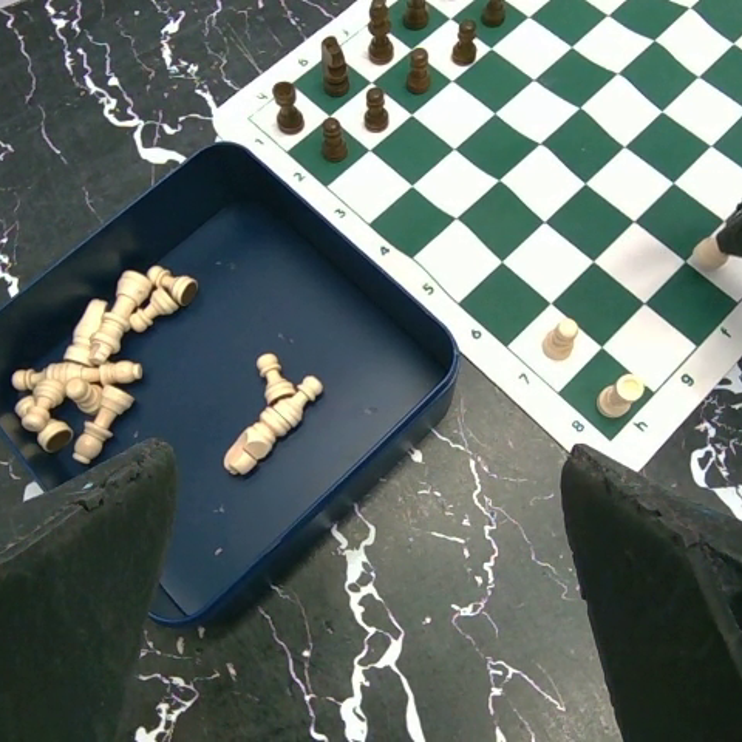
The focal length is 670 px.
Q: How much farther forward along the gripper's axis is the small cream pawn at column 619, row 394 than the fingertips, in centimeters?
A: The small cream pawn at column 619, row 394 lies ahead of the gripper tips, along the gripper axis, by 12.0 centimeters.
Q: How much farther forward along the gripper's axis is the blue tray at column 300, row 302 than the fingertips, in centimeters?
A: The blue tray at column 300, row 302 lies ahead of the gripper tips, along the gripper axis, by 19.5 centimeters.
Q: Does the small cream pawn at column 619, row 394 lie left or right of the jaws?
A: To reach the small cream pawn at column 619, row 394, the hand has to go right.
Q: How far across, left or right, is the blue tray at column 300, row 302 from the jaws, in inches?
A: The side offset from the fingertips to the blue tray at column 300, row 302 works out to 1.6 inches to the left.
